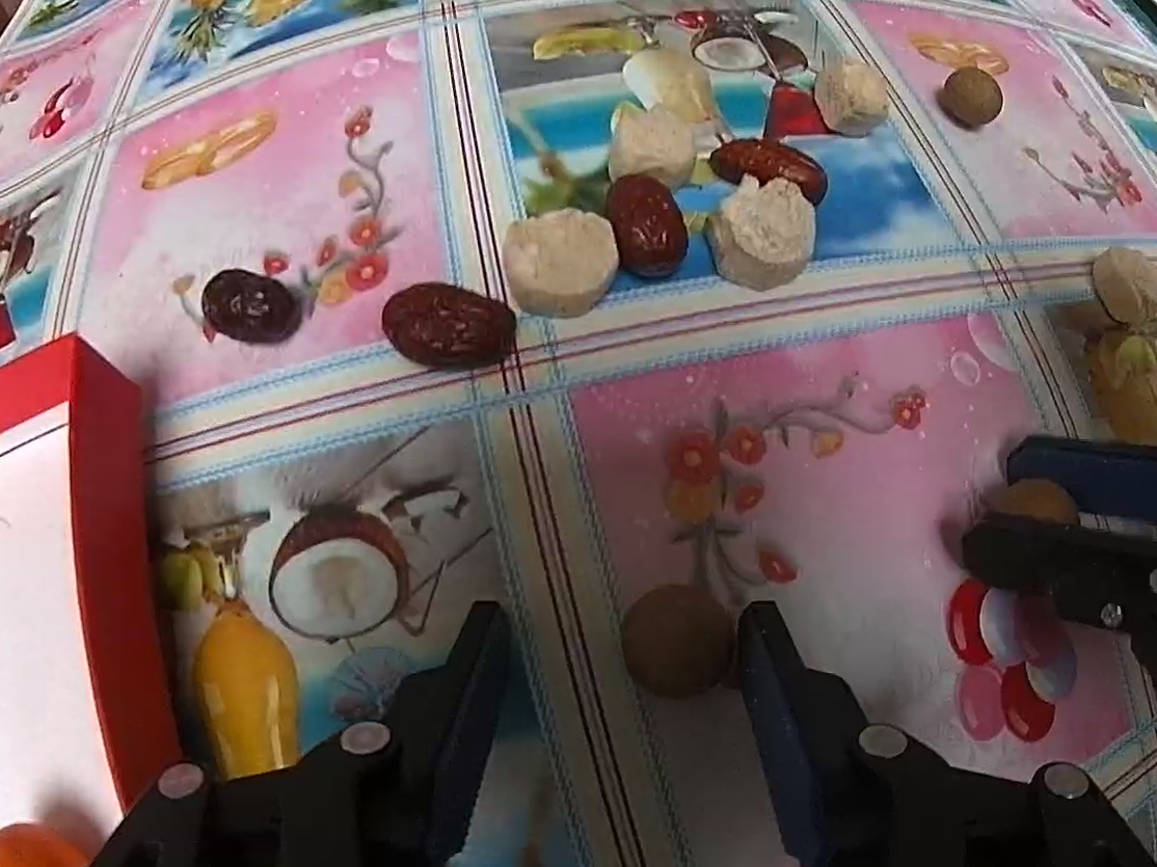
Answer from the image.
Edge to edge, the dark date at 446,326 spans 1.9 cm.
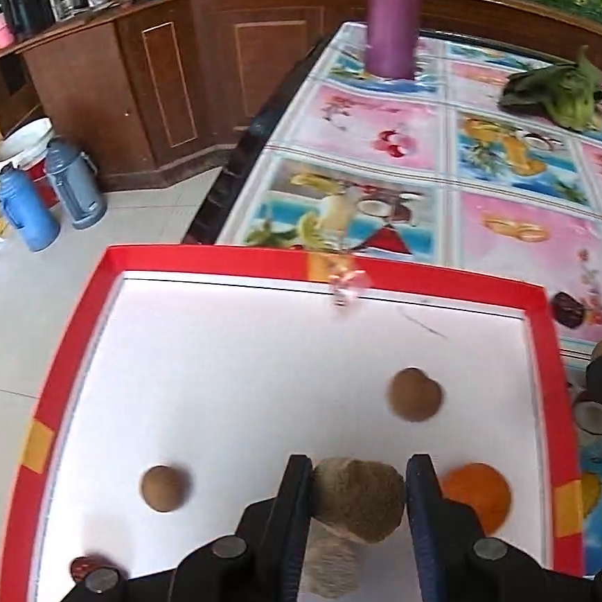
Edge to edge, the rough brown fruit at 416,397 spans 2.6 cm.
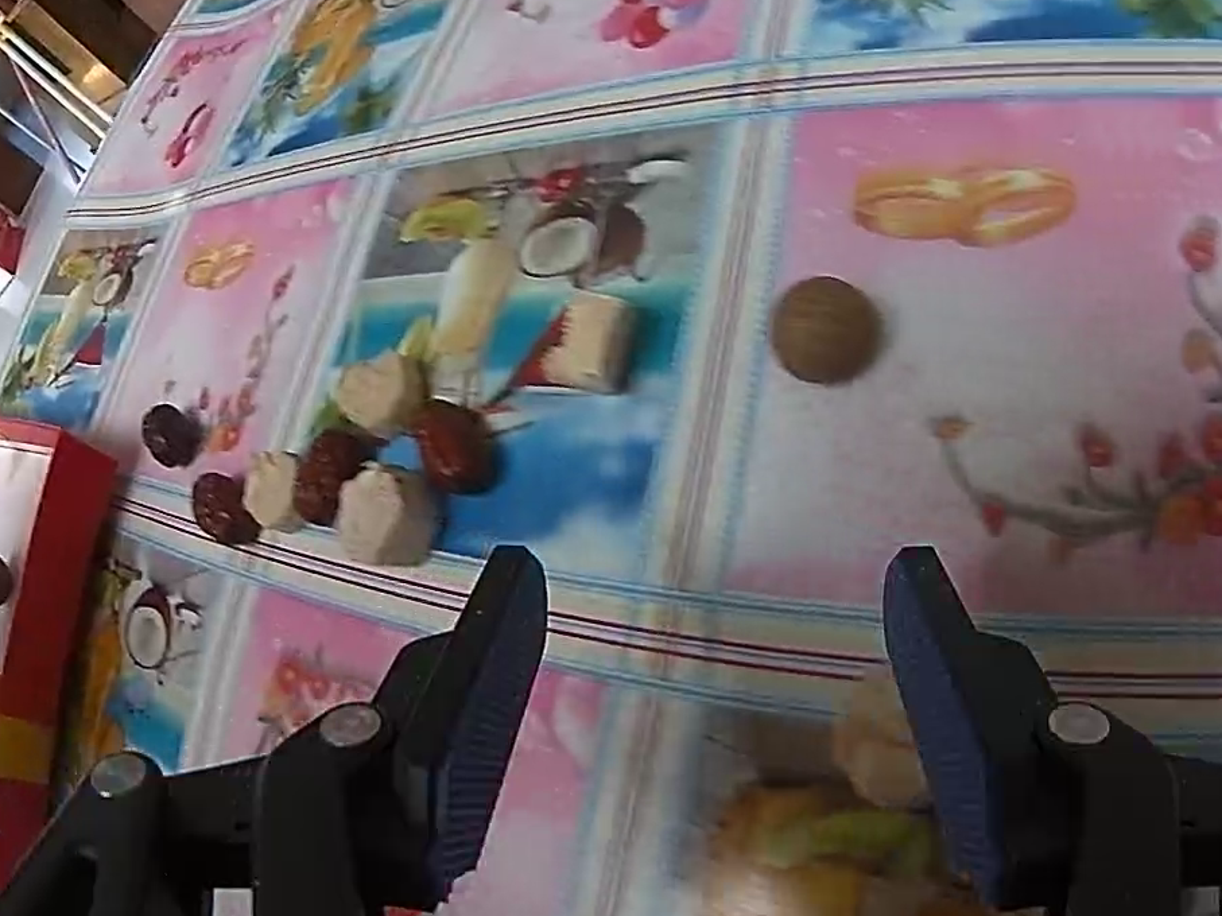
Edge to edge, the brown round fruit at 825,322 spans 2.4 cm.
